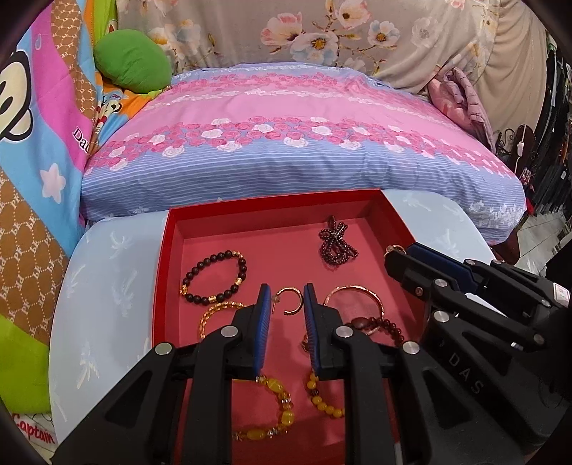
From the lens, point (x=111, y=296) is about 0.182 metres away.
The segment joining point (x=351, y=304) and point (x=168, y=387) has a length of 0.183 metres.
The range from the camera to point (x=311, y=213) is 0.250 metres.
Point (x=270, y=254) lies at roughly 0.233 metres from the camera.
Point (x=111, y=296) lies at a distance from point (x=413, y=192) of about 0.460 metres.
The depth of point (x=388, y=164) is 0.329 metres.
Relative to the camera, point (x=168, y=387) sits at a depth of 0.049 metres.
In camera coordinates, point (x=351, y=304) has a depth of 0.200 metres.
